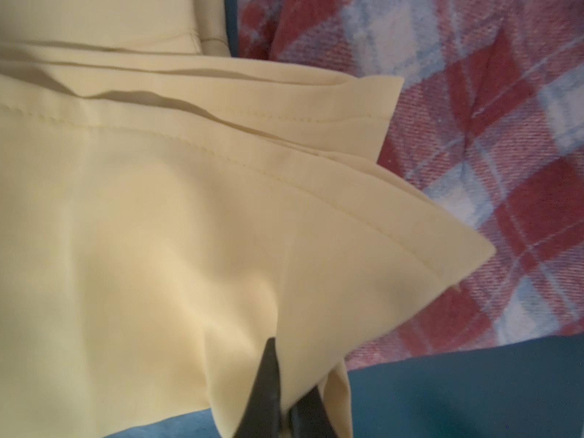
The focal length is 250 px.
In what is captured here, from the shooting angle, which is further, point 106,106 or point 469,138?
point 469,138

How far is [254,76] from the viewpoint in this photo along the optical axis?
9.9cm

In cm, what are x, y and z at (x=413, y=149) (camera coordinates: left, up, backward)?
(-6.0, 3.3, -12.5)

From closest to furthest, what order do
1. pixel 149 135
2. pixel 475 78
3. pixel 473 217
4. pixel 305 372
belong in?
pixel 305 372 → pixel 149 135 → pixel 475 78 → pixel 473 217

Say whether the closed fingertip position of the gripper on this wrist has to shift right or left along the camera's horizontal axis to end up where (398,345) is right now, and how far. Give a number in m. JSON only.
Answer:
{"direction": "right", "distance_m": 0.065}

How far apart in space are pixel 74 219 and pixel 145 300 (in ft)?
0.137

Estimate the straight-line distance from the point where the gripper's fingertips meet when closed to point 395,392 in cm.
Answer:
16.2

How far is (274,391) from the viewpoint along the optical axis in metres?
0.068

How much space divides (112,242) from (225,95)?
0.240 feet

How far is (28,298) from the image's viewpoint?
0.094 metres

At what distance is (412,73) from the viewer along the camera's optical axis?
0.114 metres

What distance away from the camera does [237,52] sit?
107 millimetres

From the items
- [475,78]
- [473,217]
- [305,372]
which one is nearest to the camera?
[305,372]

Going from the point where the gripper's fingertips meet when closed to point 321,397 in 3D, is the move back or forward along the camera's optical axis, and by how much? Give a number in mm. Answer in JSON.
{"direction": "back", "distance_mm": 27}

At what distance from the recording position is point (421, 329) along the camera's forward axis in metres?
0.147

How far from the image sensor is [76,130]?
92 mm

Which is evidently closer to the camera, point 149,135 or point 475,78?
point 149,135

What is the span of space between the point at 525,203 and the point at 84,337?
0.237 metres

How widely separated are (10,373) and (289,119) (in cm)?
15.2

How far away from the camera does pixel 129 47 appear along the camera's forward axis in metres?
0.092

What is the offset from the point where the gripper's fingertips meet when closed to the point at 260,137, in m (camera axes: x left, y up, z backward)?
(0.008, 0.081, -0.010)

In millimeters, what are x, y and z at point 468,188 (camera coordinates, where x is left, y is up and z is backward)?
(-98, 16, -141)

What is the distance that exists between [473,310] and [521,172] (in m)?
0.081

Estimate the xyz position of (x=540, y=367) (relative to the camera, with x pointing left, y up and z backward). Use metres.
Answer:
(-0.217, -0.121, -0.229)

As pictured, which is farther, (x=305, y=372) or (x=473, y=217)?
(x=473, y=217)

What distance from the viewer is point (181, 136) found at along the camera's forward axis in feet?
0.323

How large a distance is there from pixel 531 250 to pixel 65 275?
0.242 m
